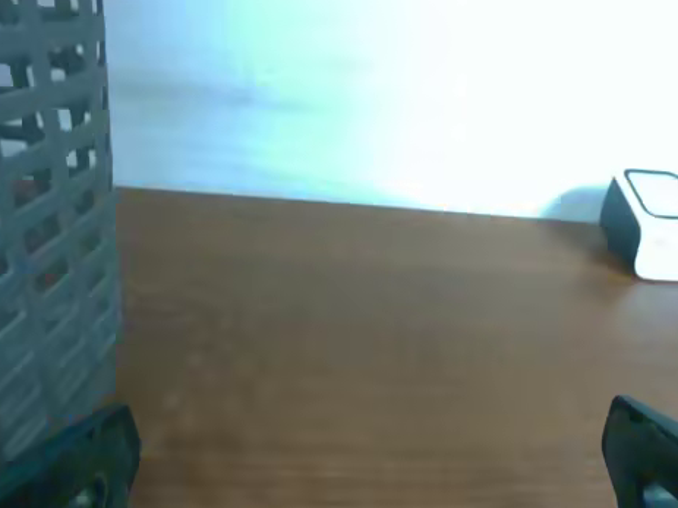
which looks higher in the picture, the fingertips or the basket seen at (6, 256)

the basket seen at (6, 256)

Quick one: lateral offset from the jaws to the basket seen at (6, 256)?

left: 15 cm

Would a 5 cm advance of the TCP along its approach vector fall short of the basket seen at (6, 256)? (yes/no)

yes

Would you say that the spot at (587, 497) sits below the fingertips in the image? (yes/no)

yes

